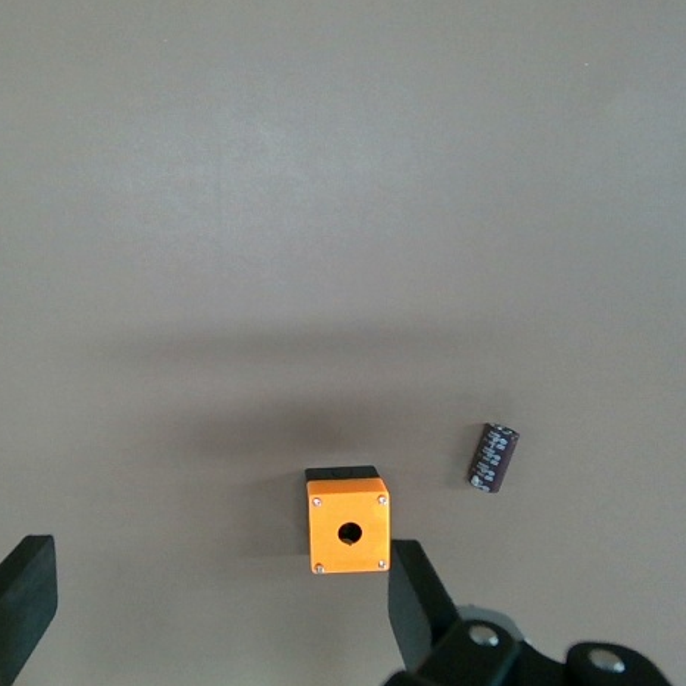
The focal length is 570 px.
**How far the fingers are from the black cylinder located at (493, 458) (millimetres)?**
448 millimetres.

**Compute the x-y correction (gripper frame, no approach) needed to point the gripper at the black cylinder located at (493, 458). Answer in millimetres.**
233 millimetres right and 91 millimetres down.

